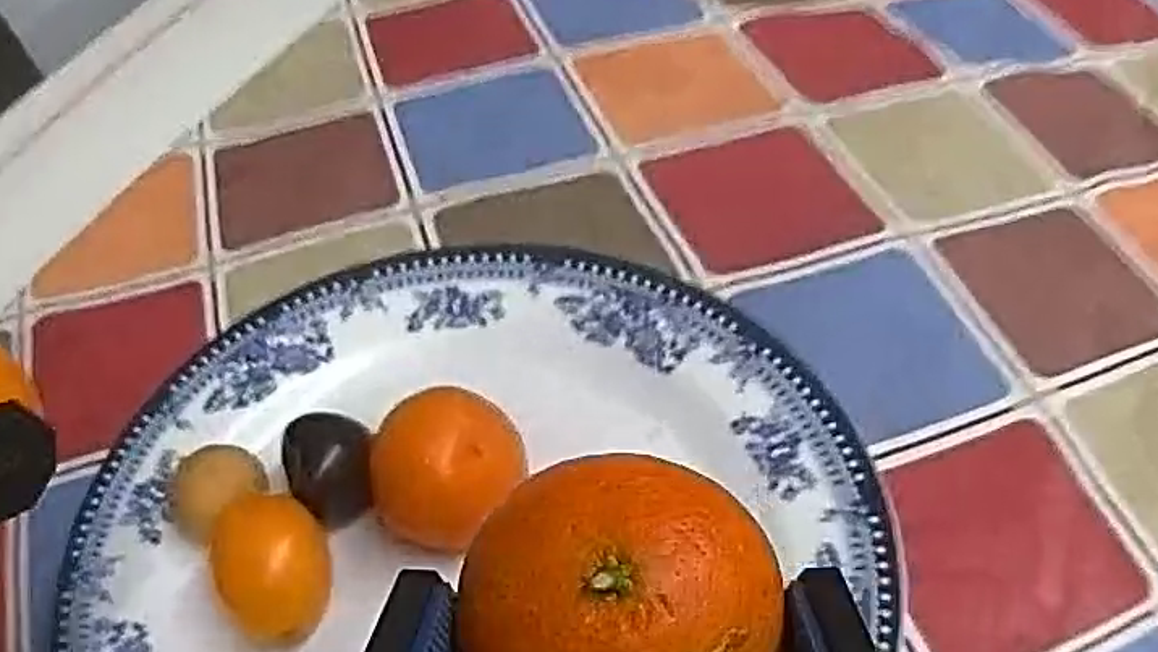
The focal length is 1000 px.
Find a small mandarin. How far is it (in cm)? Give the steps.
Pixel: (447, 466)
Opposite edges: (387, 529), (492, 402)
Apparent size = sqrt((492 - 387)**2 + (529 - 402)**2) = 165 px
True size ~ 4.1 cm
Distance = focal length * true size / apparent size = 1000 * 4.1 / 165 = 24.8 cm
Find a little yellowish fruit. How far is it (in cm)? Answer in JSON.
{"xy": [217, 487], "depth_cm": 24.3}
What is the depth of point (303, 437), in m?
0.25
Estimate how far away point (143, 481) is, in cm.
25.9
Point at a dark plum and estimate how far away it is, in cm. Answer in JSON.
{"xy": [325, 466], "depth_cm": 24.6}
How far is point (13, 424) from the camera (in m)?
0.13
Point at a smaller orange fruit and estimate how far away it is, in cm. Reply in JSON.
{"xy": [269, 563], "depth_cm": 22.4}
